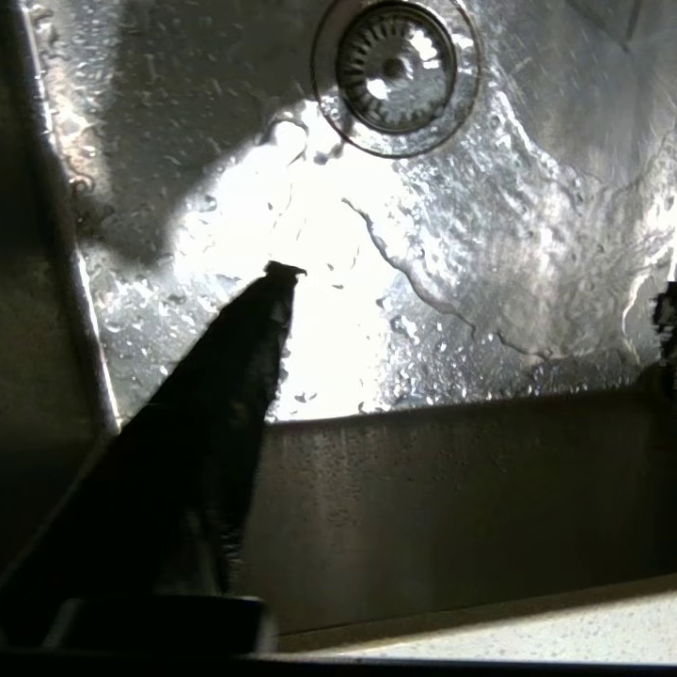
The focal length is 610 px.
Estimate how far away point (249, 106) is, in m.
0.400
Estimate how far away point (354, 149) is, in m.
0.427
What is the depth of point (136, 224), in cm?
41.6
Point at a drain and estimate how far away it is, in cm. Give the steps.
Pixel: (394, 50)
Opposite edges: (314, 78), (478, 78)
Size in the image = 478 − 314 = 164 px
Real size ≈ 11.3 cm
Distance = focal length × real size / size in the image = 610 × 11.3 / 164 = 42.0 cm
